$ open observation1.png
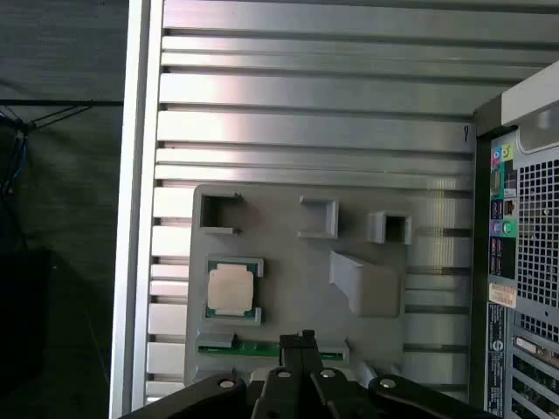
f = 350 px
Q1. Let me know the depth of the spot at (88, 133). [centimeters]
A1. About 122.7 cm.

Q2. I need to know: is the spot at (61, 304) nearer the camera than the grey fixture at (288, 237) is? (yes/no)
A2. No.

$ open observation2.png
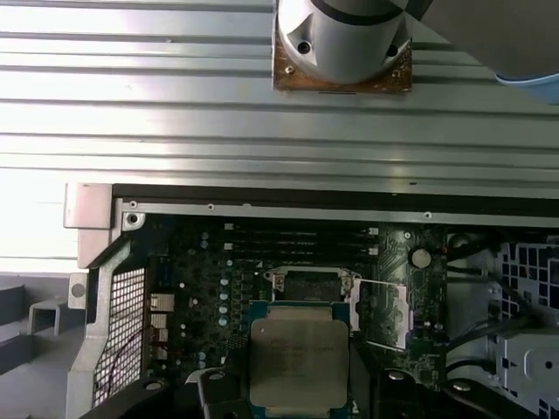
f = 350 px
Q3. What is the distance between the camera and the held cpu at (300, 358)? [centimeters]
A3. About 15.0 cm.

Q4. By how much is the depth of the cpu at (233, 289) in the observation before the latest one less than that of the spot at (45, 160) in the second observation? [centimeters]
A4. 6.4 cm.

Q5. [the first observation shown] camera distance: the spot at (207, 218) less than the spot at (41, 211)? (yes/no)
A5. Yes.

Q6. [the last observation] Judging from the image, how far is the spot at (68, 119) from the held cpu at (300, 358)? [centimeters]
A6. About 39.4 cm.

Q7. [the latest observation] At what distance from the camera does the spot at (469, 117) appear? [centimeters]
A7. About 39.9 cm.

